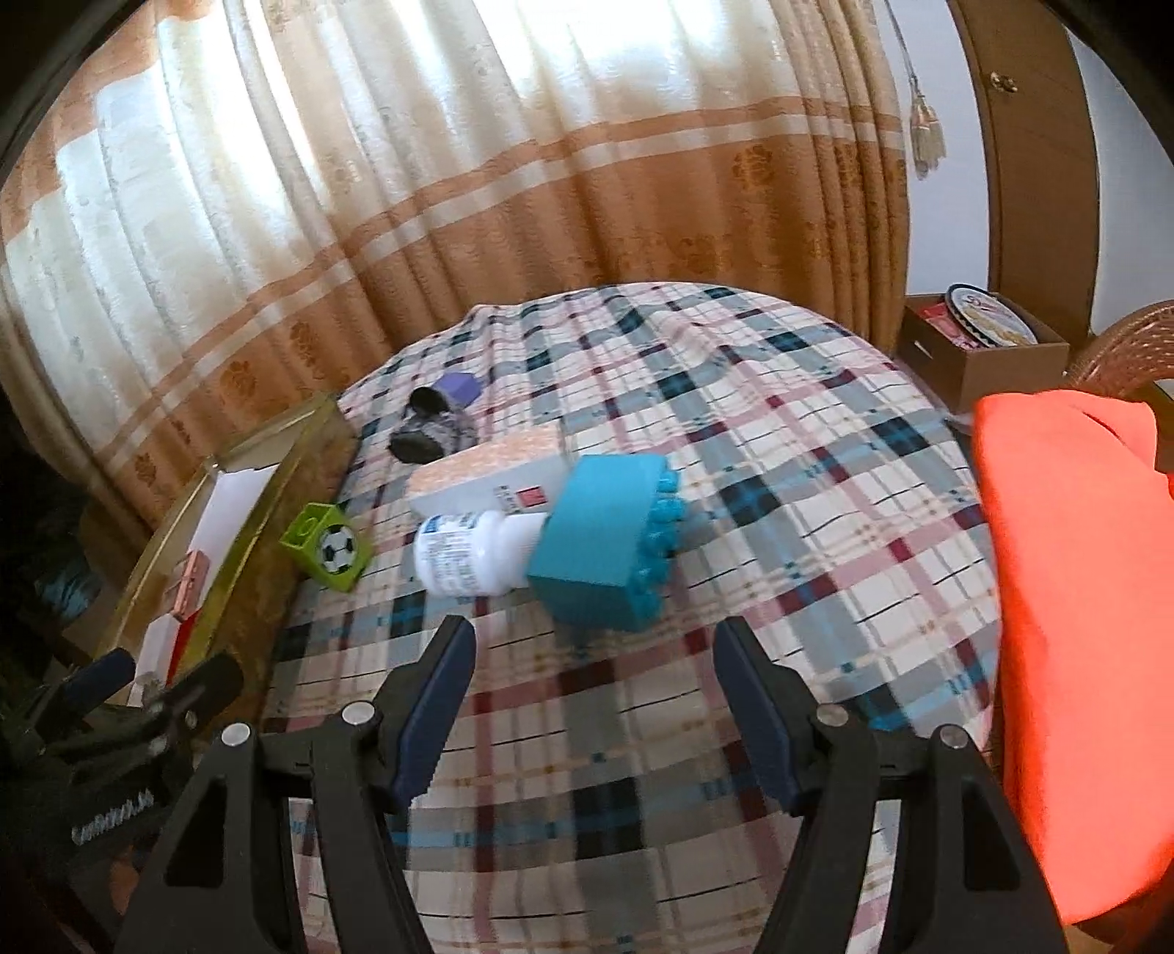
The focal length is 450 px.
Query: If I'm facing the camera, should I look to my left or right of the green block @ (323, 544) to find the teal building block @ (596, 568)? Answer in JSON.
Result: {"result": "left"}
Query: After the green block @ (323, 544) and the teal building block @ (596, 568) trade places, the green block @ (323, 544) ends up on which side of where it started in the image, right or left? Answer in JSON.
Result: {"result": "right"}
